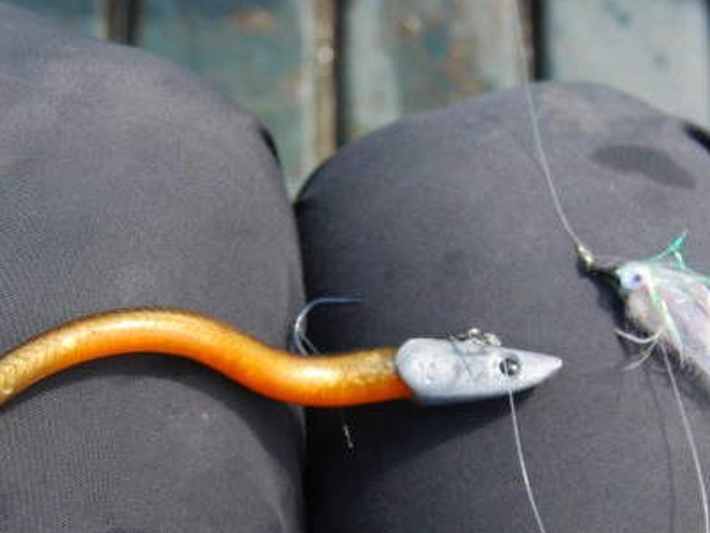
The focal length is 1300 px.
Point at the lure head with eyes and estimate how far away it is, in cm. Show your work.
Position in the image: (470, 367)
Endpoints: (397, 369), (562, 365)
Size in the image = √((562 − 397)² + (369 − 365)²) = 165 px
True size ≈ 5.1 cm
Depth = focal length × true size ÷ size in the image = 1300 × 5.1 ÷ 165 = 40.2 cm
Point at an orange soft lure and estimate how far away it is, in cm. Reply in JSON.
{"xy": [199, 344], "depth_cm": 40.8}
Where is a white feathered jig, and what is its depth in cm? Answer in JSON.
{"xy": [684, 317], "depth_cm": 40.8}
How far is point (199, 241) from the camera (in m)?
0.427
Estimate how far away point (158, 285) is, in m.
0.412
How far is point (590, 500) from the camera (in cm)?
39.2
